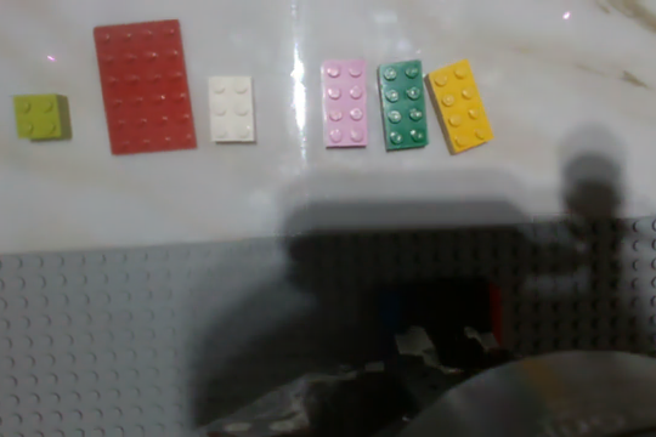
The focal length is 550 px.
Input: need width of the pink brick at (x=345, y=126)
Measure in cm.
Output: 1.6 centimeters
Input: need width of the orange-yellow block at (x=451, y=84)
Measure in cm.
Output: 1.7 centimeters
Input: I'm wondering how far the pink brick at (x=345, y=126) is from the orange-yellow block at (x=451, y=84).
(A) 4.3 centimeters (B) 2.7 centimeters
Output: A
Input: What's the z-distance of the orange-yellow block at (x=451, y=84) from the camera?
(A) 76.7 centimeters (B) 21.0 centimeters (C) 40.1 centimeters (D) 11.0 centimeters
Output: B
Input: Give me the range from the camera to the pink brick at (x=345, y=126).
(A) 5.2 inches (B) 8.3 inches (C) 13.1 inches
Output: B
